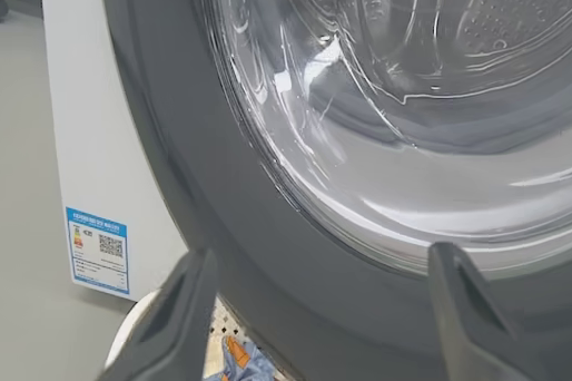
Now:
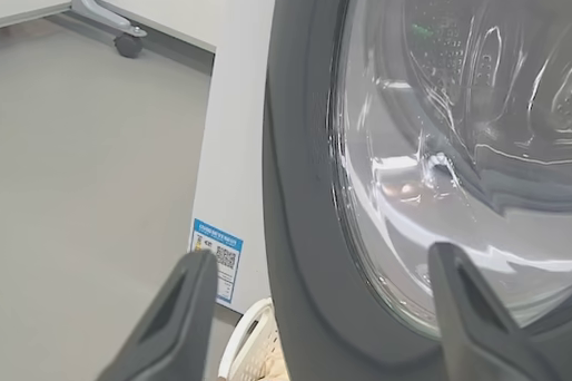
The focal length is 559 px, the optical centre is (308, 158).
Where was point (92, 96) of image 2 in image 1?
out of view
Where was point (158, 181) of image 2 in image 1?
[39, 162]
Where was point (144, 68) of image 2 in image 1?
[10, 32]
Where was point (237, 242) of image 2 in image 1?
[120, 227]
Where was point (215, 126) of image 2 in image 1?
[69, 100]
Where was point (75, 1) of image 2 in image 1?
out of view
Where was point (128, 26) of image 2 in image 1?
out of view
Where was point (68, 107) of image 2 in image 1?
out of view
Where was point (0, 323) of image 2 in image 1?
out of view
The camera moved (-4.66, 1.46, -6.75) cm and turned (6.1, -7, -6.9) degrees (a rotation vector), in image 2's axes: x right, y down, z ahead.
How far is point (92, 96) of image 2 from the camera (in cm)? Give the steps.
In image 1: out of view, so can't triangulate
Depth by eye: about 107.6 cm
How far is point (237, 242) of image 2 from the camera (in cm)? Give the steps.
In image 1: (120, 227)
Lens distortion: small
Without the rotation = (120, 227) rotated by (-6.1, 7, 6.9) degrees = (181, 266)
Parallax in x = 181 - 237 = -56 px
Pixels from centre = 181 - 308 = -127 px
Depth = (focal length * move right - pixels from centre * move ahead) / parallax = (559 * (-4.66) - (-127) * (-6.75)) / (-56) = (-2604.94 - 857.25) / (-56) = -3462.19 / (-56) = 61.8 cm
